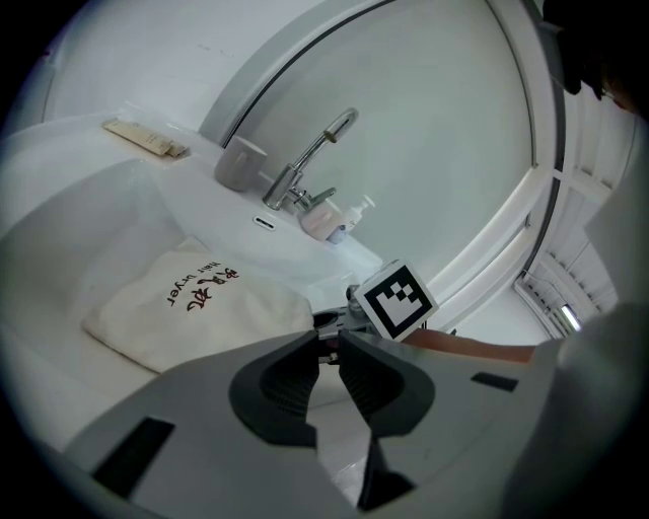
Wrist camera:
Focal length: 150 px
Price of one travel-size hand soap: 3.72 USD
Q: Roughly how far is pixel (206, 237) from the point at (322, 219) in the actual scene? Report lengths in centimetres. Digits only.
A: 26.9
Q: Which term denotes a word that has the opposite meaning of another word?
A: Such a word is called an antonym.
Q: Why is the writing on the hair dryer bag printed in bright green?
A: The writing on the bag is not bright green; it is dark, with reddish-brown characters.
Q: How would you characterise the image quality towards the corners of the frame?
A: The corners are darkened and the view is curved, as is typical of a wide-angle fisheye lens.
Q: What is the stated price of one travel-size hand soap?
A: The stated price is 3.72 USD.
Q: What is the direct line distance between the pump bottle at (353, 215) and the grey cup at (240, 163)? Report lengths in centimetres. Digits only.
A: 30.2
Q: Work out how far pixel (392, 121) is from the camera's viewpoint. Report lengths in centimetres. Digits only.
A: 42.5
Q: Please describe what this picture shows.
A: The picture shows a gripper held over a white washbasin, with a drawstring-style cloth bag lying in the basin and a metal faucet, cups and toiletries arranged along the rim near a mirror.
